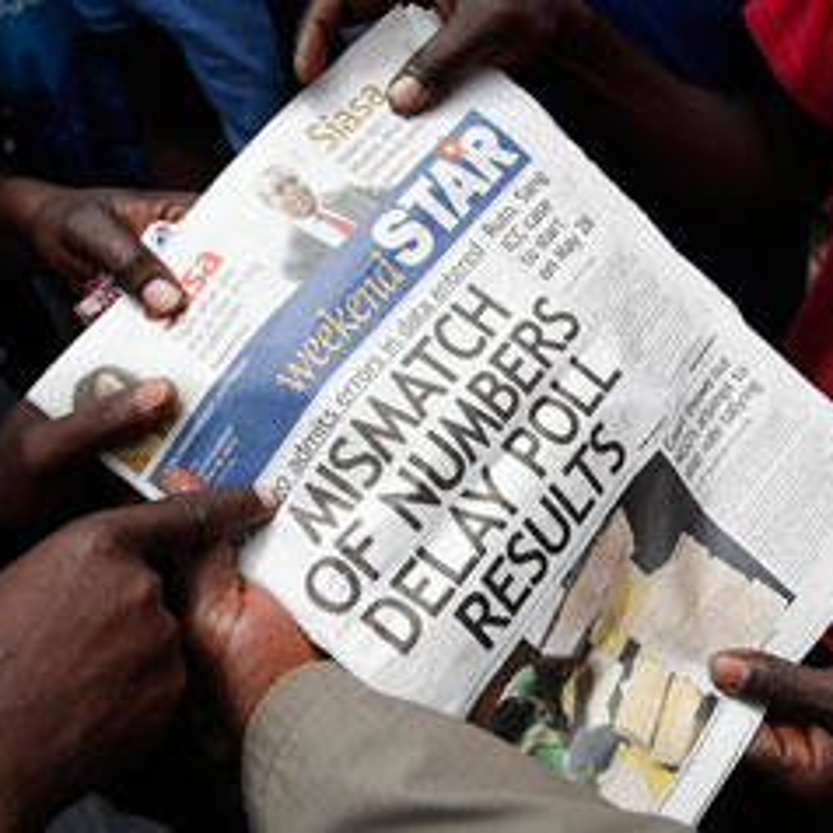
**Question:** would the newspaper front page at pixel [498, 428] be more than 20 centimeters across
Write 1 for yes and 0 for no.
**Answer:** 1

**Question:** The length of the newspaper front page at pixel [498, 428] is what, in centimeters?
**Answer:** Estimated 37.0 centimeters.

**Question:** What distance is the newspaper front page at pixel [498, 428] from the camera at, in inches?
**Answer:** The newspaper front page at pixel [498, 428] sits about 23.9 inches away.

